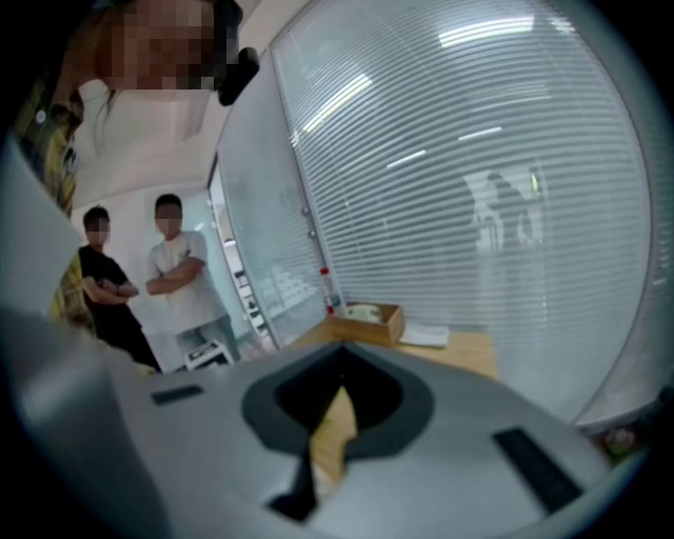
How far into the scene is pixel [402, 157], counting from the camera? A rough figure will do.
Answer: 0.35 meters.
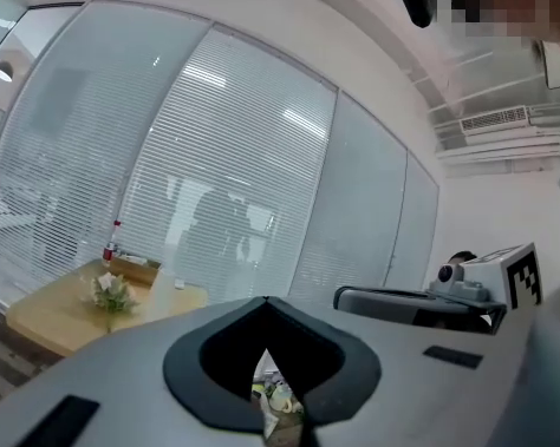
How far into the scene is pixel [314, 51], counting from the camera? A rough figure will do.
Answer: 1.10 meters.
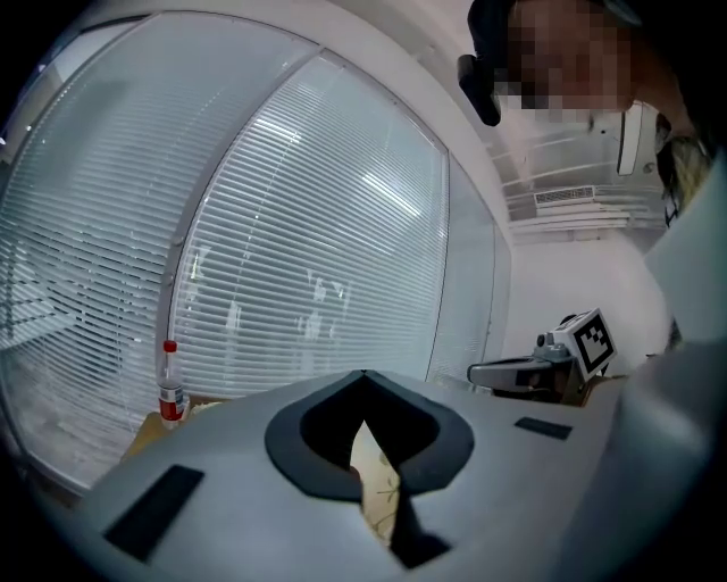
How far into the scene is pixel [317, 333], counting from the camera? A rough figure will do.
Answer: 0.51 meters.
